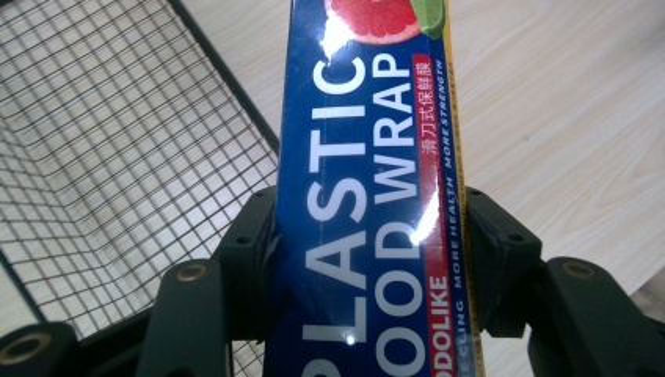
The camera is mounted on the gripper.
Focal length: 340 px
Question: Depth to pixel (178, 204), please. I need it in cm. Round it.
Answer: Pixel (178, 204) sits about 25 cm away.

Question: Kindly provide the distance between pixel (311, 341) and pixel (595, 178). I need it in cm. Round it.
Answer: They're about 31 cm apart.

Question: How far off is pixel (185, 33) from whoever took this picture? I need it in cm. Round it.
Answer: Somewhere near 26 cm.

Question: Checking: how far is pixel (595, 178) from my camera right now? I need it in cm. Round it.
Answer: Depth: 28 cm.

Question: What is the depth value of pixel (311, 341)? I need it in cm. Round it.
Answer: 7 cm.

